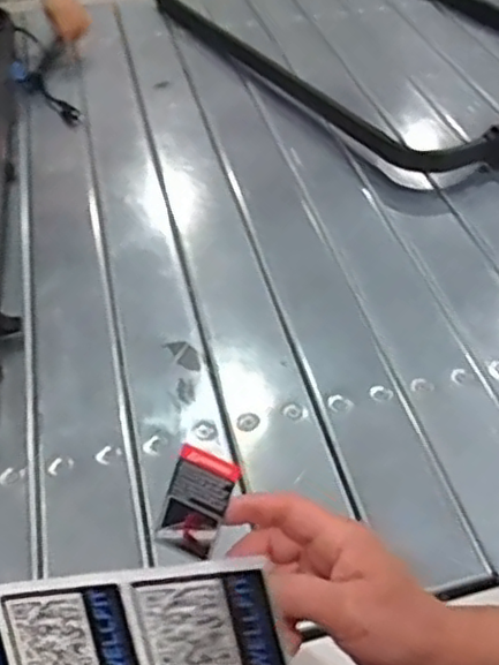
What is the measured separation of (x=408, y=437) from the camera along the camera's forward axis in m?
0.824

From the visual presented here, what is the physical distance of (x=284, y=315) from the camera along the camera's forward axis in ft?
3.166

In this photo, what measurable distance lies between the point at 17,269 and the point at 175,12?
0.888 m

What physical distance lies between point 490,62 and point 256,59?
484 millimetres

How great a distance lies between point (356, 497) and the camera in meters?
0.780

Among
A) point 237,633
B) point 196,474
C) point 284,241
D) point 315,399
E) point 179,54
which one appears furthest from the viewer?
point 179,54

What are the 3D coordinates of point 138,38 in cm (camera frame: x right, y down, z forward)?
(-23.5, -62.4, 158.1)

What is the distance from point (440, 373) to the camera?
884 millimetres

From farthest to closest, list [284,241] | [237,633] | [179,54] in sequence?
[179,54] > [284,241] > [237,633]

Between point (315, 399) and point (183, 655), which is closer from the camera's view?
point (183, 655)

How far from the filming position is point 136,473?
2.692ft

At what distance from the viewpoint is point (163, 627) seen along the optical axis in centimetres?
25.6

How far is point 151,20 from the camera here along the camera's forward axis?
1.633m

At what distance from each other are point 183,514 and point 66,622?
0.521ft

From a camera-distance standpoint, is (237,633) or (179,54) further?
(179,54)

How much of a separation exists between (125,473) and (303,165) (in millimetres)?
633

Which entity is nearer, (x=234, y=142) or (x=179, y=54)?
(x=234, y=142)

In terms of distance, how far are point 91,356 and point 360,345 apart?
12.75 inches

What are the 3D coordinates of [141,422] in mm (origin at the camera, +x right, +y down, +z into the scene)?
(-119, 98, 849)

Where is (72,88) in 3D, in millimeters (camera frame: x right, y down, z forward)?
(-353, -487, 1496)

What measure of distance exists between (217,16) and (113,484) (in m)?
1.247

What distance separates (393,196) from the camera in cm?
114.6

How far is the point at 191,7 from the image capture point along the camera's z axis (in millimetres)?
1686
